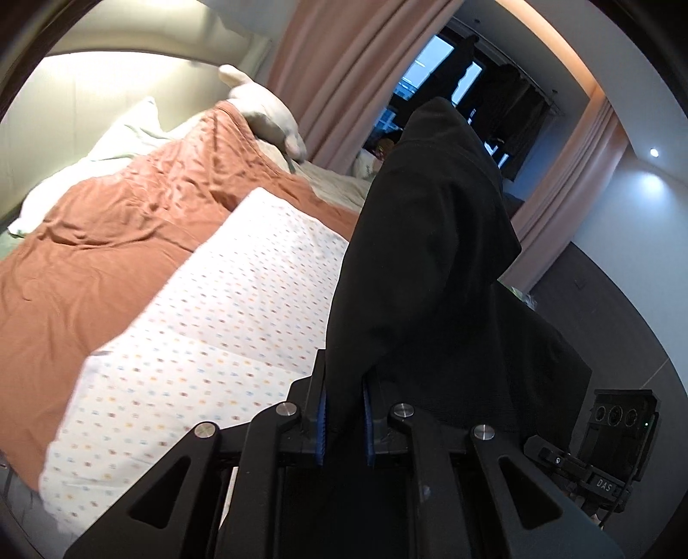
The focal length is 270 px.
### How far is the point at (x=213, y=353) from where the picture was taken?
Approximately 14.7 inches.

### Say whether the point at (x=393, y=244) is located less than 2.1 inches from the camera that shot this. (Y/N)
N.

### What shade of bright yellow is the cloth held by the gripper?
It's not yellow; it's black.

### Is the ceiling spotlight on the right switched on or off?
Switched on

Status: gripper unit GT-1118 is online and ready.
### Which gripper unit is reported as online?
GT-1118

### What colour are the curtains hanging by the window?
The curtains are pink.

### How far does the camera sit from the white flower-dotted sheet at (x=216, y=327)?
Approximately 16.4 inches.

